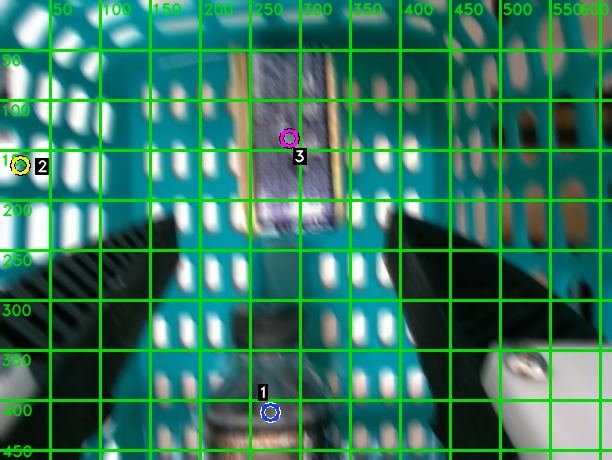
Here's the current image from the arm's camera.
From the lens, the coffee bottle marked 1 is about 0.174 metres away.
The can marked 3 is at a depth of 0.186 metres.
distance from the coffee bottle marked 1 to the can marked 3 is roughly 0.131 metres
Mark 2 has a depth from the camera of 0.167 metres.
